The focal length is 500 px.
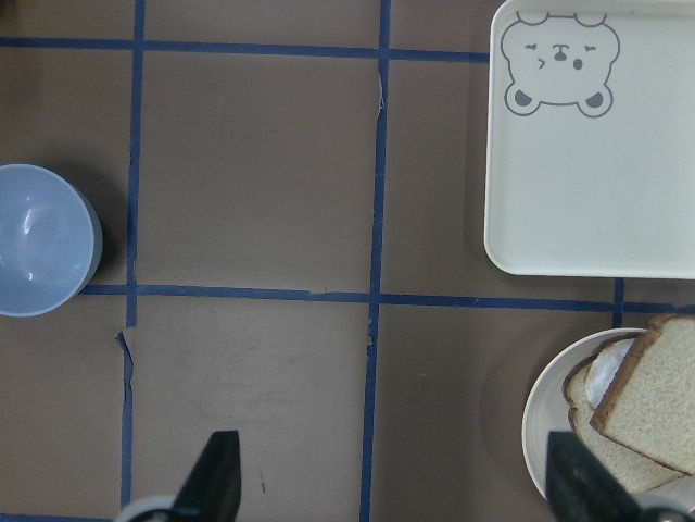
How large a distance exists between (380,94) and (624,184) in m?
0.256

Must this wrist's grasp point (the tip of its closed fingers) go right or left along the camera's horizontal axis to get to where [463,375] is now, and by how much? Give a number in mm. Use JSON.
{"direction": "right", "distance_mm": 98}

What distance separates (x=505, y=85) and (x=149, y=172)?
0.359 meters

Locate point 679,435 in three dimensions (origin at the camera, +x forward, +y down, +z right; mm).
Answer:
(460, 161, 301)

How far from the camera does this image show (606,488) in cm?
11.4

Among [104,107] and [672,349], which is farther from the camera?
[104,107]

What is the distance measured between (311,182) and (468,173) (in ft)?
0.509

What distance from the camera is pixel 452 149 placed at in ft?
1.618

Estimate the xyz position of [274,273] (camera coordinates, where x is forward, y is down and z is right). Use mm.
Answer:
(497, 13, -77)

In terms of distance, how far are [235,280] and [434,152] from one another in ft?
0.765

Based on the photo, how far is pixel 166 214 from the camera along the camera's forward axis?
49.5 centimetres

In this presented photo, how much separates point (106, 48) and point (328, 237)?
0.286 meters

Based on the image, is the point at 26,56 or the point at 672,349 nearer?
the point at 672,349

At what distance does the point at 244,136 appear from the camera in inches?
19.42

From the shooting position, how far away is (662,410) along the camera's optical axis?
1.499ft

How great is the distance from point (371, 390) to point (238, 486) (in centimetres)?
36.4

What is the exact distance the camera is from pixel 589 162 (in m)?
0.493

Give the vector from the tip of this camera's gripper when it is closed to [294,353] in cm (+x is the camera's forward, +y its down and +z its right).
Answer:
(33.8, 3.5, -6.9)

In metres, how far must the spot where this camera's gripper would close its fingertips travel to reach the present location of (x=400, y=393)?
0.348

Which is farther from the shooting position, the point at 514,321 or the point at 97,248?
the point at 514,321

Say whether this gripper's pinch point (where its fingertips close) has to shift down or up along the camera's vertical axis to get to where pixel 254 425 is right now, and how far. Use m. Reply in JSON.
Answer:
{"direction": "down", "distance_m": 0.106}

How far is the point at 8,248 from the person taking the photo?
48.4 centimetres

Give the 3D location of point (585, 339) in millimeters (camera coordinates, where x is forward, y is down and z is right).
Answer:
(473, 75, 220)

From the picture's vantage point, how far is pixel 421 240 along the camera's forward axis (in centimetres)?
49.6

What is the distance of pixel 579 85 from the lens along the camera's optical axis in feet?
1.608
